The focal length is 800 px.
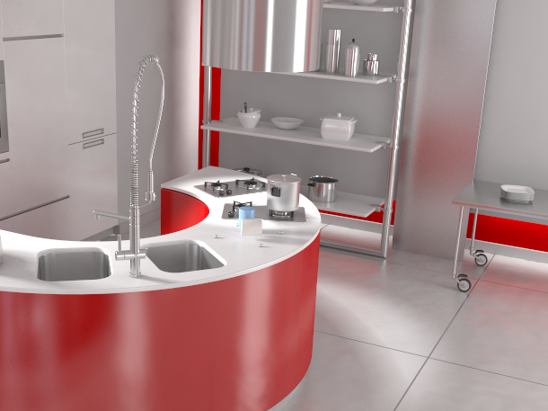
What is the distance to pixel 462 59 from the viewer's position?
6055 millimetres

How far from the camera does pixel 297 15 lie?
13.5 ft

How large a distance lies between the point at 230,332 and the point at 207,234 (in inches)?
24.4

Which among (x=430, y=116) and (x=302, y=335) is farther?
(x=430, y=116)

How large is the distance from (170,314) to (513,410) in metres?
1.99

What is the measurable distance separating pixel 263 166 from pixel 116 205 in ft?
4.42

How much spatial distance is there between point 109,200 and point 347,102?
210 centimetres

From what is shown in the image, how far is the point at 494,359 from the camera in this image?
4.75 metres

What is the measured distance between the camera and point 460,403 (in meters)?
4.22

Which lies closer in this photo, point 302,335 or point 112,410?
point 112,410

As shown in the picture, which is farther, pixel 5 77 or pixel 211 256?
pixel 5 77

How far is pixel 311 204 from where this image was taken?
15.1 feet

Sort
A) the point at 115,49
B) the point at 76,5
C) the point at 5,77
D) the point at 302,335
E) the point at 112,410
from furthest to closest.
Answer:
the point at 115,49
the point at 76,5
the point at 5,77
the point at 302,335
the point at 112,410

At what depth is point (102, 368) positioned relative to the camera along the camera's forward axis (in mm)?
3334

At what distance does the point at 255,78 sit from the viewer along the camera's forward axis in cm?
691

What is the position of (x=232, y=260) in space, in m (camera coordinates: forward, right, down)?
(3.64, -0.19, 0.25)

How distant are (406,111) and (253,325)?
3.19m

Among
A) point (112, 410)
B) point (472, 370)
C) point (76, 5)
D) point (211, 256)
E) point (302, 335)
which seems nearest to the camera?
point (112, 410)

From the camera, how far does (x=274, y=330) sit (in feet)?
12.4

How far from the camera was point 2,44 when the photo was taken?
5.16m

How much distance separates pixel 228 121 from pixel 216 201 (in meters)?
2.35

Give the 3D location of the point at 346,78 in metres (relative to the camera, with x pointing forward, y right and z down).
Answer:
(5.95, 0.54, -0.94)

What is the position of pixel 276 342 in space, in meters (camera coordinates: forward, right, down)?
(3.82, 0.01, 0.66)
